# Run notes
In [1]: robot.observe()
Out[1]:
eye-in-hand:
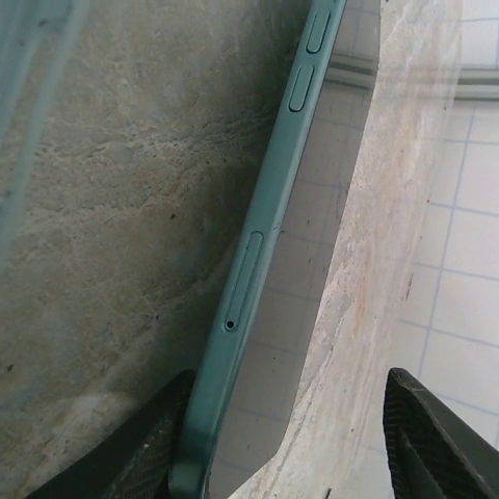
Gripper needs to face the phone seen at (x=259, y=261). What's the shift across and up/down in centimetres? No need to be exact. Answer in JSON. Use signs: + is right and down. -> {"right_cm": -1, "down_cm": -3}
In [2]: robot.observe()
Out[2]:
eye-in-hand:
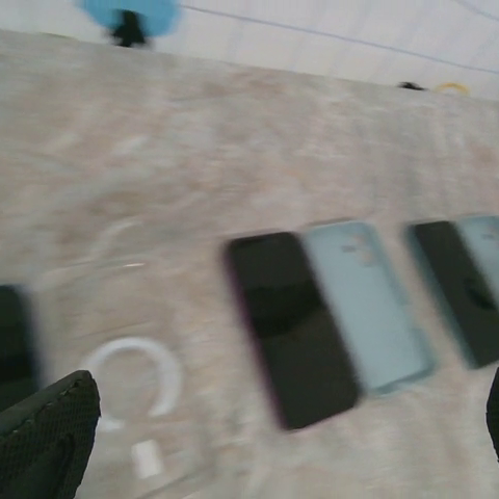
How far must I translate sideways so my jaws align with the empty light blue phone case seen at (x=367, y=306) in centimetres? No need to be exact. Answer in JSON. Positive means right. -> {"right_cm": 7}
